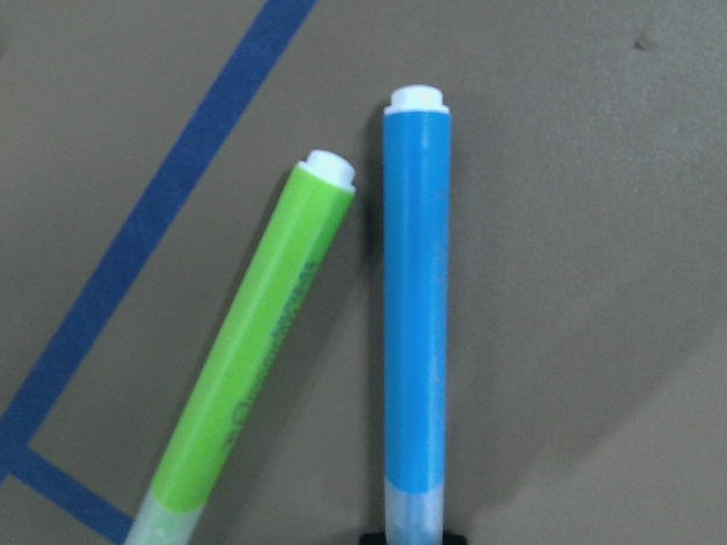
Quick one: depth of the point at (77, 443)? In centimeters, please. 15.5 cm
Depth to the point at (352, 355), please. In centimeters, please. 14.8 cm
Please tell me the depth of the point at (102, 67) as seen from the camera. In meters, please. 0.139 m
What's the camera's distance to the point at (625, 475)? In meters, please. 0.151 m
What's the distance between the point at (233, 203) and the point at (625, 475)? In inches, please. 5.1 in
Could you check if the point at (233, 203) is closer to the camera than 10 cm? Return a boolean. False
